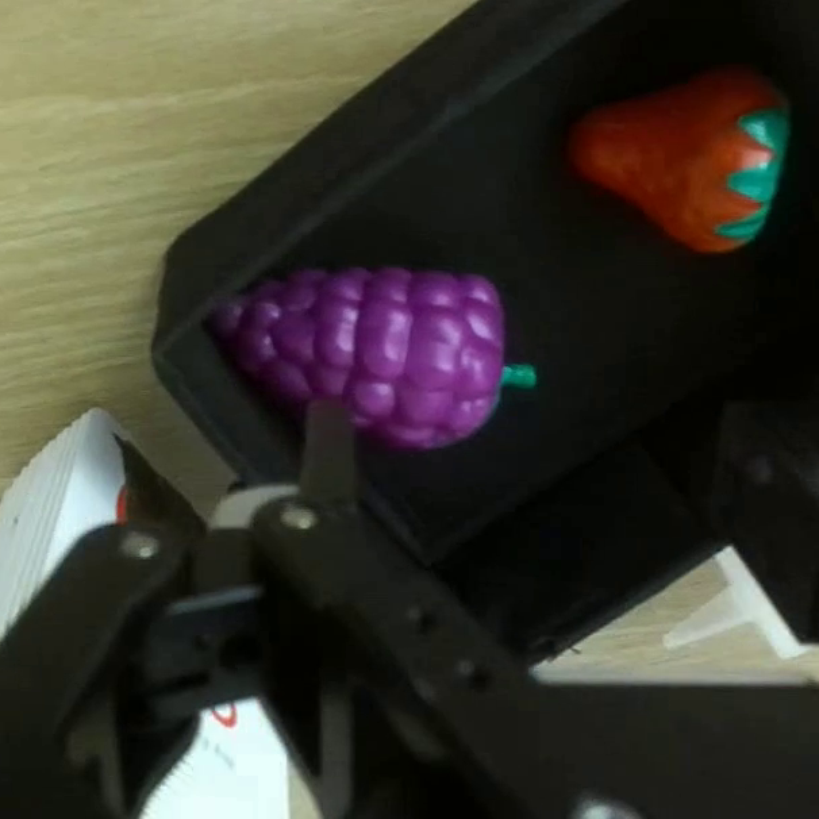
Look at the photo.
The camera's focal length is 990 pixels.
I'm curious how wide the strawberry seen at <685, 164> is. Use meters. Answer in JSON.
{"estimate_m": 0.042}
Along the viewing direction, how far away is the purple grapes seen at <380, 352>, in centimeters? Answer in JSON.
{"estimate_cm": 24.3}
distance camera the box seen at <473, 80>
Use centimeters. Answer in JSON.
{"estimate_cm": 20.9}
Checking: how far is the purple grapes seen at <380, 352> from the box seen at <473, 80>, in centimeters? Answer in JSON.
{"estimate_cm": 7.0}
